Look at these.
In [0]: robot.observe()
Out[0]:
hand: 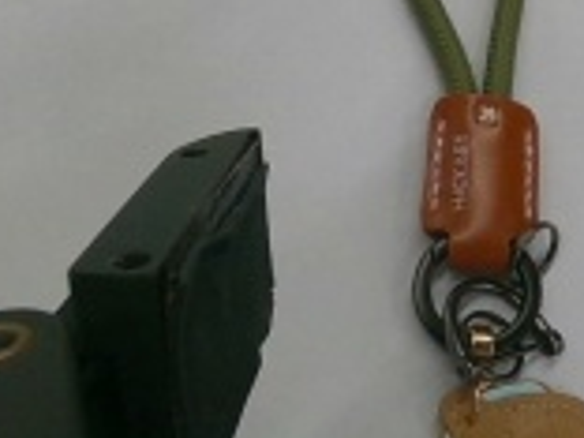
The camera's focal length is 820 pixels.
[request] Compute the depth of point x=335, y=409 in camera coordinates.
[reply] The depth is 6.7 inches.
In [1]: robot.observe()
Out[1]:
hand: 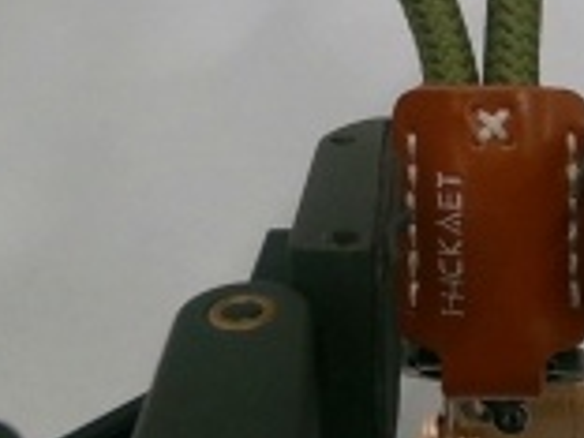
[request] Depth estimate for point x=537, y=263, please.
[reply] That's 3.7 inches.
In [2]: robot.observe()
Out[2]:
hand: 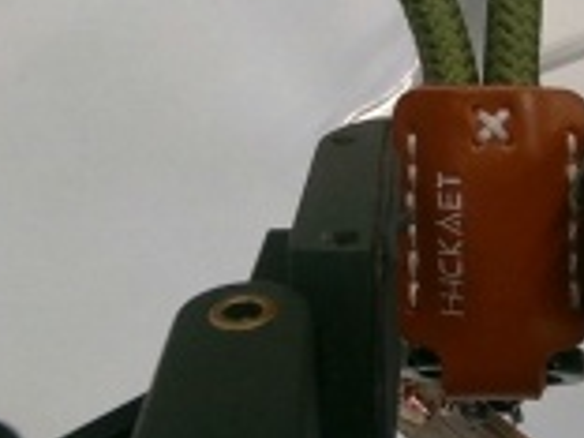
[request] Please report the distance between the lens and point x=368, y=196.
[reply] About 3.4 inches from the camera.
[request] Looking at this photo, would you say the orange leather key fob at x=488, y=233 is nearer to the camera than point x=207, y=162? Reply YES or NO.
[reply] YES
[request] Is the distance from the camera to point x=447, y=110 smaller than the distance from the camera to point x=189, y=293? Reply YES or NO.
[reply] YES
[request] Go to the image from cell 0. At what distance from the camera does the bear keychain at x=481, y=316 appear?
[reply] Around 6.7 inches.
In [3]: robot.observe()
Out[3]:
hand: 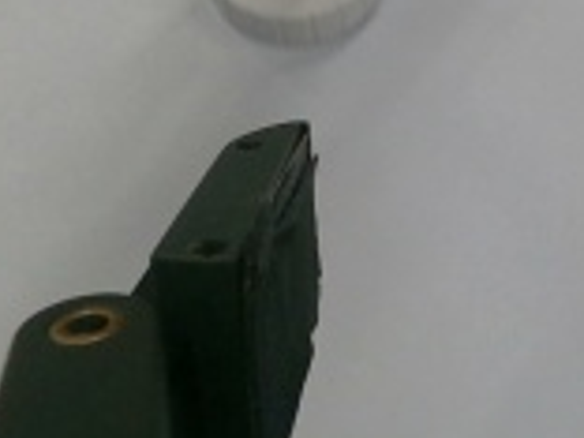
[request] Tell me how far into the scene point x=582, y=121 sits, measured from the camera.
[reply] 9.9 inches.
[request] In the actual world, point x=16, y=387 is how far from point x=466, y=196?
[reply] roughly 7.6 inches
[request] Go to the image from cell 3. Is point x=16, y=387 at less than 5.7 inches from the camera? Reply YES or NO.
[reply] YES
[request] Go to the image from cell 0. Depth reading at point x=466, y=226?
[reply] The depth is 6.7 inches.
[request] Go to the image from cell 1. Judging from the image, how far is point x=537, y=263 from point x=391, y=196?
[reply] 0.8 inches or so.
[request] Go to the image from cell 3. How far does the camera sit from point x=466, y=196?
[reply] The depth is 9.7 inches.
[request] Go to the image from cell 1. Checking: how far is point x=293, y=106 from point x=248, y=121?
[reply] Around 0.4 inches.
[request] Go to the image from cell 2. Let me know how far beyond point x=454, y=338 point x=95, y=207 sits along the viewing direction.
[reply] Around 8.6 inches deeper.
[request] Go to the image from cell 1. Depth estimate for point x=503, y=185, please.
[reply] Depth: 3.7 inches.
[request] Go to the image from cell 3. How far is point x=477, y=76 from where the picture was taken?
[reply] Maybe 10.3 inches.
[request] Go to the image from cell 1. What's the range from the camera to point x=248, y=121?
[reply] About 7.7 inches from the camera.
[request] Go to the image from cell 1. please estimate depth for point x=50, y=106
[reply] 7.8 inches or so.
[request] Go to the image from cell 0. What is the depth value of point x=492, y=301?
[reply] It's about 6.9 inches away.
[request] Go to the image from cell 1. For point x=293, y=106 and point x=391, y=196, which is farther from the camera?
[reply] Point x=293, y=106 is more distant.
